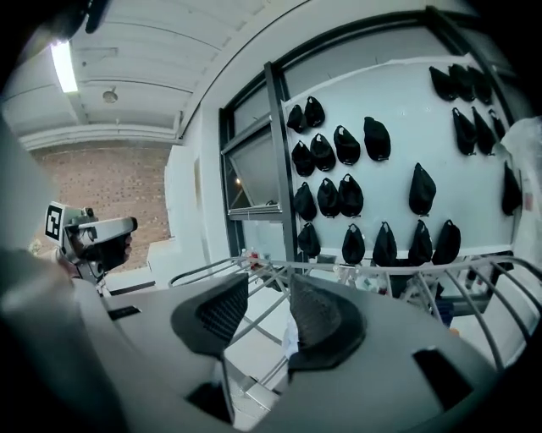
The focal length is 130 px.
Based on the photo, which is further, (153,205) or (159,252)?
(153,205)

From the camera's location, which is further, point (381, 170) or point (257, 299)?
point (257, 299)

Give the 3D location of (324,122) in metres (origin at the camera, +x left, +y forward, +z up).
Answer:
(-0.396, 0.763, 0.640)

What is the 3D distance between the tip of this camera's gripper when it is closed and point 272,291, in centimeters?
116.7

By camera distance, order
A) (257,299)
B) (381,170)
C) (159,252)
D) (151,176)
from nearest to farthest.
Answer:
1. (381,170)
2. (257,299)
3. (159,252)
4. (151,176)

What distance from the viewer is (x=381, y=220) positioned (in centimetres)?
62.0

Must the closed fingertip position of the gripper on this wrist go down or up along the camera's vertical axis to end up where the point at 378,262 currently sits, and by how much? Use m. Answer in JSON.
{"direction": "down", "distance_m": 0.248}

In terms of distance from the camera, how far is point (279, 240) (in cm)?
137.2

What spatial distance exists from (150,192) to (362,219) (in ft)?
9.31

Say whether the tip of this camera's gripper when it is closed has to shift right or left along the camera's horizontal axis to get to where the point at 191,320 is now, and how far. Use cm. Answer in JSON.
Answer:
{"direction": "left", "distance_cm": 3.4}

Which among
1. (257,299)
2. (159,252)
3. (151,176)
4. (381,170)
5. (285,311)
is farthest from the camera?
(151,176)

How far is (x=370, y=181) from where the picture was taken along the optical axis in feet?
2.10

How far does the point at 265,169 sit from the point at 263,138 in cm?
32.3

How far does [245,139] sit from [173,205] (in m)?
1.03

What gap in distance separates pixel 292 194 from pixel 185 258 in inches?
50.60

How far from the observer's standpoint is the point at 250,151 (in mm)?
1388

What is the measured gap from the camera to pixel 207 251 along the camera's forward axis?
1.44m

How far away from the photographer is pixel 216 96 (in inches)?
50.03

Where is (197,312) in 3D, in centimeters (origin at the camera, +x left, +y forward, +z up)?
(3.7, 5.2, -5.3)

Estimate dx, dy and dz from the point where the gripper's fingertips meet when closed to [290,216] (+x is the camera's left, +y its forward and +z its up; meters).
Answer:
(-0.165, 0.815, 0.019)

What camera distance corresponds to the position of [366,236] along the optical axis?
0.69 m

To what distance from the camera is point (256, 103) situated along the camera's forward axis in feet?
4.23

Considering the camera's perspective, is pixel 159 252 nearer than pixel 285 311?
No

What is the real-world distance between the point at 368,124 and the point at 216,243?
176.8cm

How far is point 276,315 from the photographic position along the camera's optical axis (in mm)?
823

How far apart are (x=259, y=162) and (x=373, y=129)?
107.8 cm

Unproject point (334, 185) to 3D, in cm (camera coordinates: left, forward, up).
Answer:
(-43.7, 78.9, 17.6)
